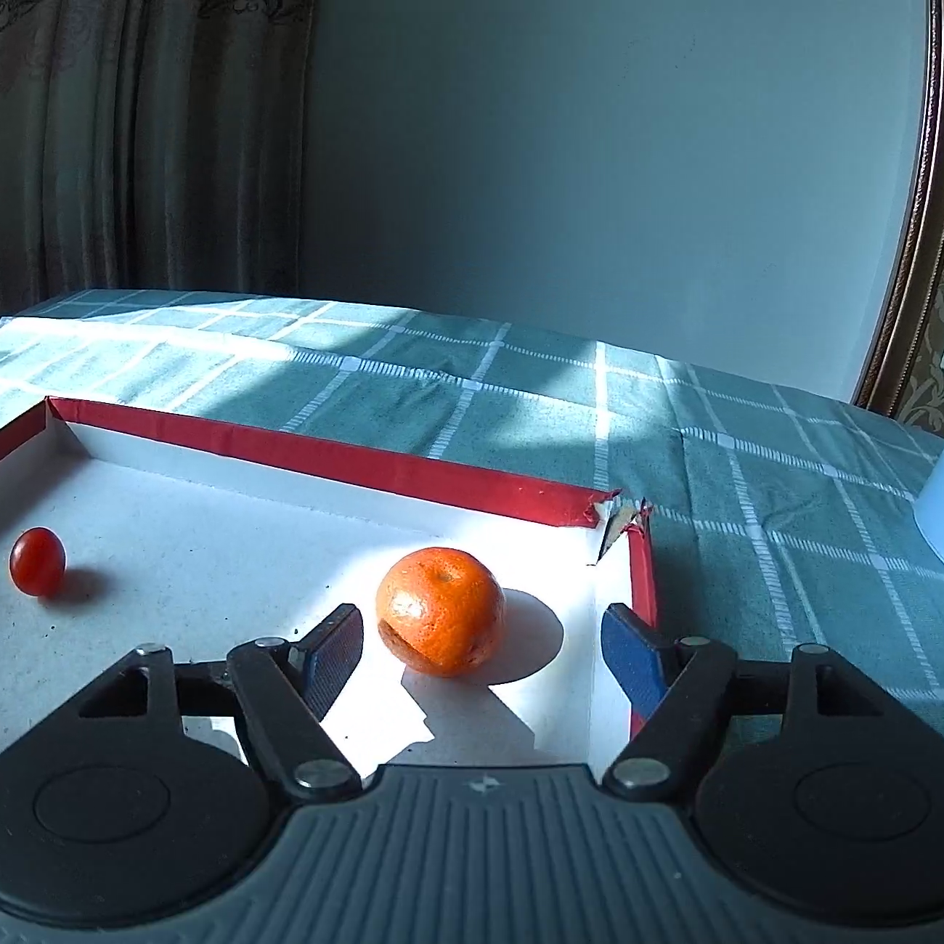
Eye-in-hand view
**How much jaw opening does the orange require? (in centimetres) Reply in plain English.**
For the orange, the width is 4.2 cm.

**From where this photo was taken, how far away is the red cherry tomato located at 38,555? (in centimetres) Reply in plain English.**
Measured from the camera, the red cherry tomato located at 38,555 is 16.1 cm away.

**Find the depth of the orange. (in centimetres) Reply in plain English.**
From the viewpoint of this photo, the orange is 16.5 cm away.

